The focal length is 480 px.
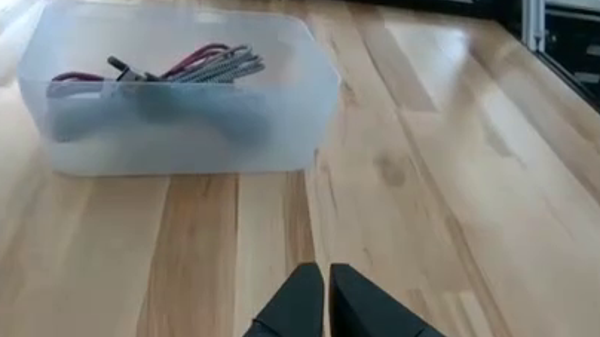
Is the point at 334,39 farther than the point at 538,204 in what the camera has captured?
Yes

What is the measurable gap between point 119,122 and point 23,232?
3.08 inches

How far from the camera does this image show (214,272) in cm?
24.9

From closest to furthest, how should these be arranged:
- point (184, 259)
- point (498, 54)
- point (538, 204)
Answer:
point (184, 259), point (538, 204), point (498, 54)

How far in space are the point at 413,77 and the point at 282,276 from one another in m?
0.312

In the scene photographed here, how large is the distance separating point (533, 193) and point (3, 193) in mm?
353

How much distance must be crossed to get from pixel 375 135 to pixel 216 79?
0.436ft

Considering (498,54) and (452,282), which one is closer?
(452,282)

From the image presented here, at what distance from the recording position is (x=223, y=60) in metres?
0.358

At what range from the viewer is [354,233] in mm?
290

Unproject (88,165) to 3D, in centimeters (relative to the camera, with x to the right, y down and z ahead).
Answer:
(-12.8, -0.2, 28.9)

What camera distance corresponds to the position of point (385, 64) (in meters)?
0.512

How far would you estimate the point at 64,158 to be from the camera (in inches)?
11.16

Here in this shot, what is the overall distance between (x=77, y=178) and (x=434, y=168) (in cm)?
24.8

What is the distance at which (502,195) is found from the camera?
34.9 centimetres

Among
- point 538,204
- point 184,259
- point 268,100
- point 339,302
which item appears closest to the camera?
point 339,302

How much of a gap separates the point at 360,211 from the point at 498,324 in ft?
0.342

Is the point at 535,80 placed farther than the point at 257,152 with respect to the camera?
Yes

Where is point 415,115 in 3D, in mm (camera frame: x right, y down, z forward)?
(101, -46, 429)

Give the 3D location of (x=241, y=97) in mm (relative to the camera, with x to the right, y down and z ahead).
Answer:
(-34, -41, 284)

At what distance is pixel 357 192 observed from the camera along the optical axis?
1.065ft

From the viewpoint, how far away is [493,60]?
0.573m

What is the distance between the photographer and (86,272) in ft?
0.775
